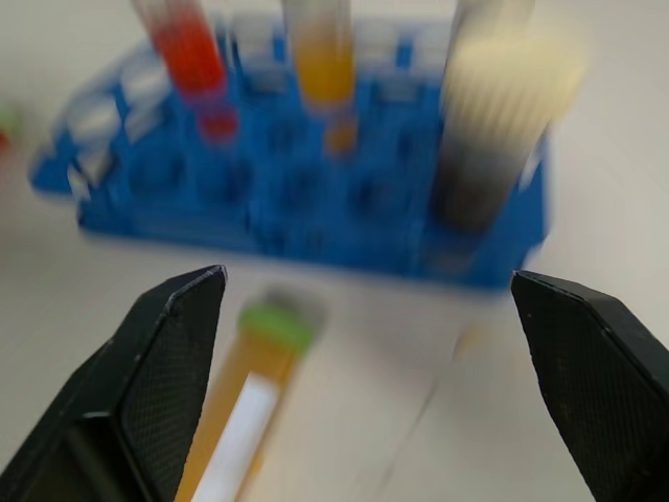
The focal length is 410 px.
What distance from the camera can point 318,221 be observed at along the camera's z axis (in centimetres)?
18.0

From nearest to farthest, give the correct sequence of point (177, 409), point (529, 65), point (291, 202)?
point (177, 409) → point (529, 65) → point (291, 202)

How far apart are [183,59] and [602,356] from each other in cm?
20.8

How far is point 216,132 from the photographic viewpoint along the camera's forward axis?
20.6 cm

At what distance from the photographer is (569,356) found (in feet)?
0.252

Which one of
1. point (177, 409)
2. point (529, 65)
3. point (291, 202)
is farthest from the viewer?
point (291, 202)

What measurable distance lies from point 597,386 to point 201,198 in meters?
0.167

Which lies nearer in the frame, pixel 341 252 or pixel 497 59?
pixel 497 59

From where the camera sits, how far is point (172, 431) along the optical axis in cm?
6.8

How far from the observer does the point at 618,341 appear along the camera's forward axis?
65mm

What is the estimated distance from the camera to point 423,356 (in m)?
0.188

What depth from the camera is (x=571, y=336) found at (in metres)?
0.077

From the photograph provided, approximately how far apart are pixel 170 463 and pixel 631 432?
7.2cm

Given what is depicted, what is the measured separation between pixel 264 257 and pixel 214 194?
1.79 inches

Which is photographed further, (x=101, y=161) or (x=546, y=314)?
(x=101, y=161)

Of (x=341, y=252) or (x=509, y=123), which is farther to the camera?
(x=341, y=252)

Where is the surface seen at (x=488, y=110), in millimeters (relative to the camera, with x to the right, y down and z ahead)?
(43, -38, 110)

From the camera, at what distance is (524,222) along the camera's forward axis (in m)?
0.174

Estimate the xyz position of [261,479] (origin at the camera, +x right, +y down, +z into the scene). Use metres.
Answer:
(-0.027, 0.095, 0.171)

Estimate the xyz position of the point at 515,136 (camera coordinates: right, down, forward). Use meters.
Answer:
(0.054, -0.033, 0.118)

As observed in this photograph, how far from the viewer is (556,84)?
0.104 meters

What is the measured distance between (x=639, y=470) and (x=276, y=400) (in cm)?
14.6
